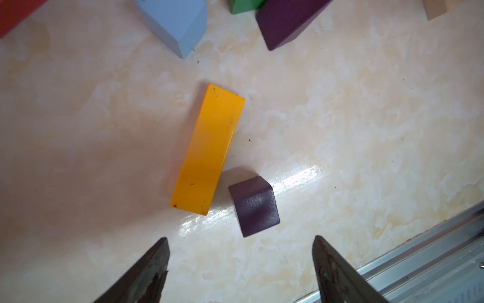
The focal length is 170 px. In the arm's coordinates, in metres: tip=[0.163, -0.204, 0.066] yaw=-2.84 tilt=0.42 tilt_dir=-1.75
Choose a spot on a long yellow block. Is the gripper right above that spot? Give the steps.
Long yellow block: pixel (208, 149)
Where the gripper would land: (226, 201)
Gap right in the image ≈ -0.015 m
Gap up in the image ≈ 0.046 m
Image right, in the arm's axes = (cos(yaw), sin(yaw)) = (cos(-2.84), sin(-2.84)) = (-0.955, -0.297)
Image up, in the arm's axes = (-sin(yaw), cos(yaw)) = (0.297, -0.955)
Move = gap right · image right + gap up · image up = -0.015 · (-0.955, -0.297) + 0.046 · (0.297, -0.955) = (0.028, -0.039) m
Target = tip + move = (0.163, -0.204) + (0.028, -0.039) = (0.191, -0.243) m
Distance to move = √(0.028² + (-0.039)²) = 0.048 m
Lined up (within 0.02 m)? 0.048 ≥ 0.02, so no
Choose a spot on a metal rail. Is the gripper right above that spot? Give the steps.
Metal rail: pixel (418, 249)
Where the gripper would land: (226, 201)
Gap right in the image ≈ 0.228 m
Gap up in the image ≈ -0.075 m
Image right, in the arm's axes = (cos(yaw), sin(yaw)) = (cos(-2.84), sin(-2.84)) = (-0.955, -0.297)
Image up, in the arm's axes = (-sin(yaw), cos(yaw)) = (0.297, -0.955)
Move = gap right · image right + gap up · image up = 0.228 · (-0.955, -0.297) + (-0.075) · (0.297, -0.955) = (-0.240, 0.004) m
Target = tip + move = (0.163, -0.204) + (-0.240, 0.004) = (-0.077, -0.200) m
Distance to move = √((-0.240)² + 0.004²) = 0.240 m
Lined up (within 0.02 m)? 0.240 ≥ 0.02, so no
